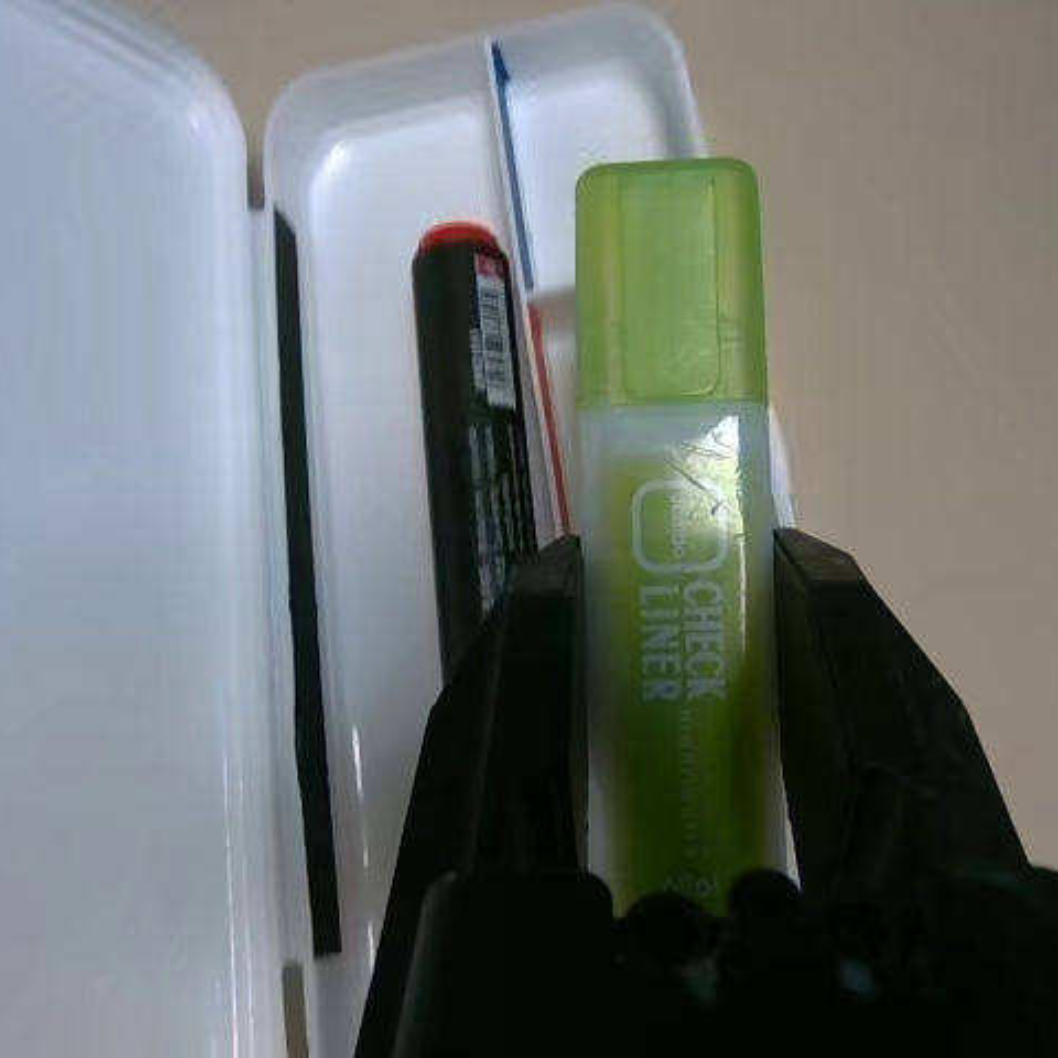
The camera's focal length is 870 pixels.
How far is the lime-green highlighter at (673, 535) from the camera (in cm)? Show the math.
Physical size: about 2.4 cm
Edge pixels: (583, 538), (772, 532)
Apparent size = sqrt((772 - 583)^2 + (538 - 532)^2) = 189 px
Depth = focal length * physical size / apparent size = 870 * 2.4 / 189 = 11.0 cm
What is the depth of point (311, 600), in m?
0.15
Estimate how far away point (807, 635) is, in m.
0.10
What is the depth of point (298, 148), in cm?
18.6
